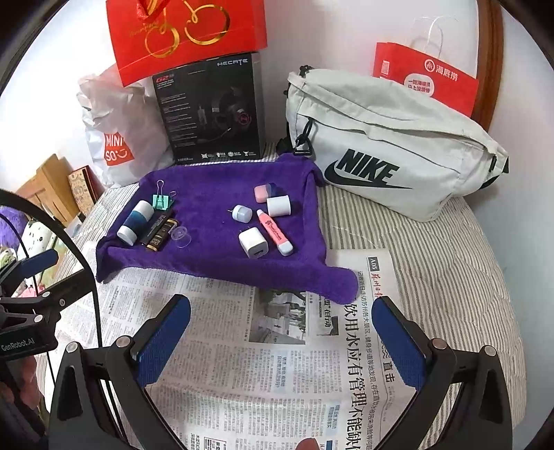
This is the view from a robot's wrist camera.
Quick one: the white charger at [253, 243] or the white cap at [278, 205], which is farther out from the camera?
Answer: the white cap
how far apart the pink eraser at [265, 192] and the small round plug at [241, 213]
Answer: approximately 56 mm
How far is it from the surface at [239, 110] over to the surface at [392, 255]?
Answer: approximately 365 mm
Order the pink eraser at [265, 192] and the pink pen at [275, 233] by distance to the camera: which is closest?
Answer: the pink pen
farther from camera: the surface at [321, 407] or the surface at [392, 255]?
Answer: the surface at [392, 255]
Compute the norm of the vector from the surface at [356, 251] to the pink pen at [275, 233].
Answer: approximately 110 mm
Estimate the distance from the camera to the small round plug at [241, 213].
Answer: approximately 299 mm
